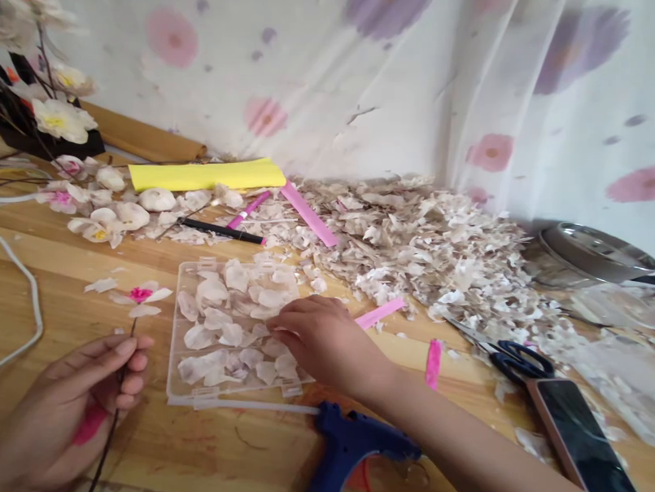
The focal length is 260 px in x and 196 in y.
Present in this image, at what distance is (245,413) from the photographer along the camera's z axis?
0.224 metres

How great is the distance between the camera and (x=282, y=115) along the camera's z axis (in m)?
0.421

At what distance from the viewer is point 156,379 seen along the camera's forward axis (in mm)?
207

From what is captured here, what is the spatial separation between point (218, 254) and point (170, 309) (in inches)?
4.61

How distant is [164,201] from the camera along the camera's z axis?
32.0 cm

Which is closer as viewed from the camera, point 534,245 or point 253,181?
point 253,181

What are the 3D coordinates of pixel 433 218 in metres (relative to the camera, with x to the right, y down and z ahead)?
(0.161, -0.057, 0.460)

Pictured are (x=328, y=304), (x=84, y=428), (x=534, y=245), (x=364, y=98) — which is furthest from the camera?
(x=534, y=245)

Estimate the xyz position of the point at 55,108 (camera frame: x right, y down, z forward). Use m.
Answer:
(-0.298, -0.203, 0.227)

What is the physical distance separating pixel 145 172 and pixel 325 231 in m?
0.304

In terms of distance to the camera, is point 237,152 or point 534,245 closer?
point 237,152

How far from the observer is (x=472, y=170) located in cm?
49.1

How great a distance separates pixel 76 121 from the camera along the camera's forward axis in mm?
243

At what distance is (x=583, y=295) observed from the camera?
631 mm

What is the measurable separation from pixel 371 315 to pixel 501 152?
365 millimetres

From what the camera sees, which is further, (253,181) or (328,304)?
(253,181)

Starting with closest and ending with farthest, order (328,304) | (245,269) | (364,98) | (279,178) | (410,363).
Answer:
1. (328,304)
2. (245,269)
3. (410,363)
4. (364,98)
5. (279,178)

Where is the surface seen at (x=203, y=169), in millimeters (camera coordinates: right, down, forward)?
(-212, -174, 404)

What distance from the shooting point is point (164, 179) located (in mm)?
355

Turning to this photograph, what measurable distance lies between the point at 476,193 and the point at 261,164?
15.69 inches

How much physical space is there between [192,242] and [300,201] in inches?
8.59

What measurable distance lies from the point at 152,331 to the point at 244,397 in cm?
12.7

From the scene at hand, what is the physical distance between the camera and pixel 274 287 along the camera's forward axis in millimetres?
341
